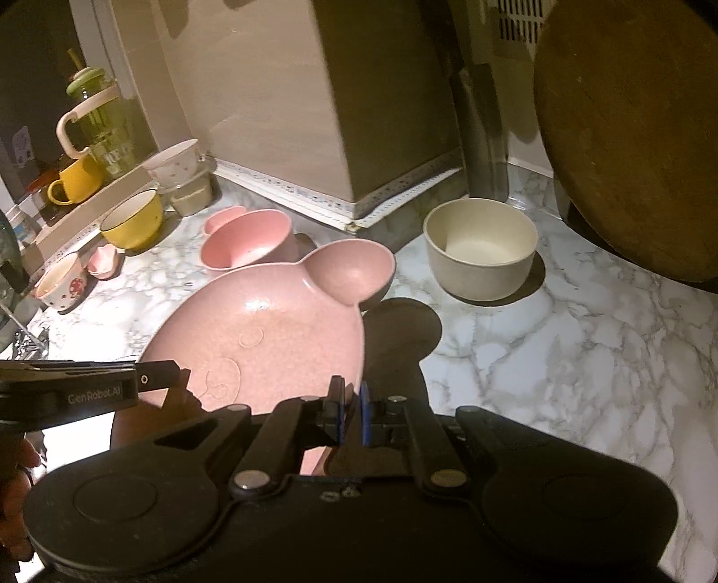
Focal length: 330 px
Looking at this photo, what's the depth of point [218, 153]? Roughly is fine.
Roughly 0.53 metres
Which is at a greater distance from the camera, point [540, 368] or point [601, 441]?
Point [540, 368]
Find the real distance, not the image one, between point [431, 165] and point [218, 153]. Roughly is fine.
Roughly 0.39 metres
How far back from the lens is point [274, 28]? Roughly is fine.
Roughly 0.22 metres
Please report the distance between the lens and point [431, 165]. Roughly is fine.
Roughly 0.37 metres
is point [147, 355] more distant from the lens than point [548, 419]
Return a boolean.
False
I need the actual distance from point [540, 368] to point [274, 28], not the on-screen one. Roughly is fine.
Roughly 0.39 metres
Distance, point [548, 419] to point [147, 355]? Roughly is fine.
Roughly 0.29 metres
